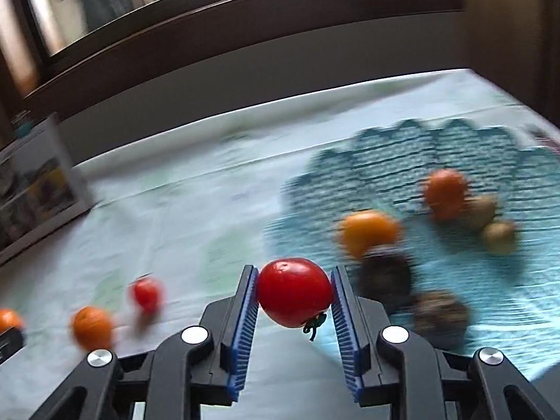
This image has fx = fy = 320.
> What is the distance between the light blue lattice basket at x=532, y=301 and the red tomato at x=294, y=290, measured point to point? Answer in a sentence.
It's about 16.0 cm.
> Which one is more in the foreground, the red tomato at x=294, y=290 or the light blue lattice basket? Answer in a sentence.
The red tomato sits closer.
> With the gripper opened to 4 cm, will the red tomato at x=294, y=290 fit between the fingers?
Yes.
